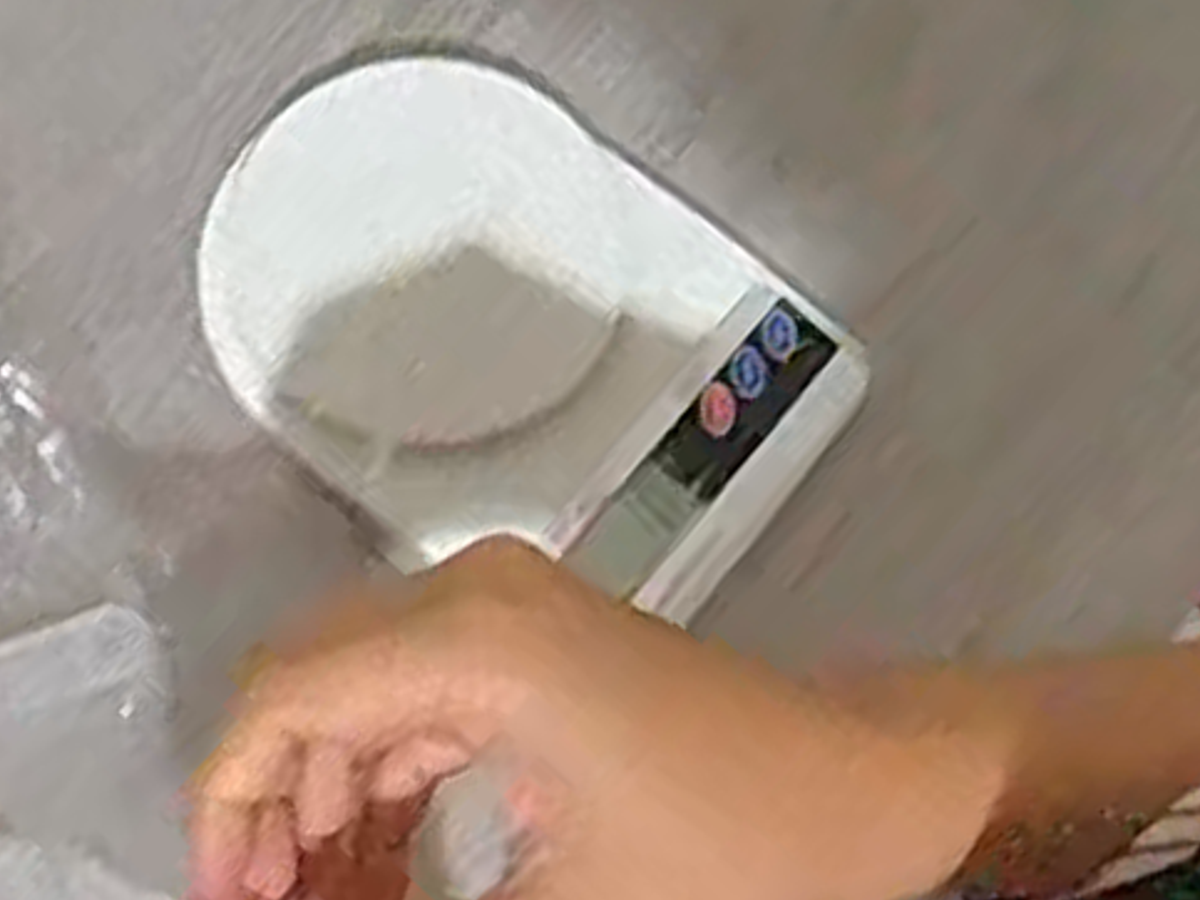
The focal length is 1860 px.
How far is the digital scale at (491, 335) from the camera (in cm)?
52.4
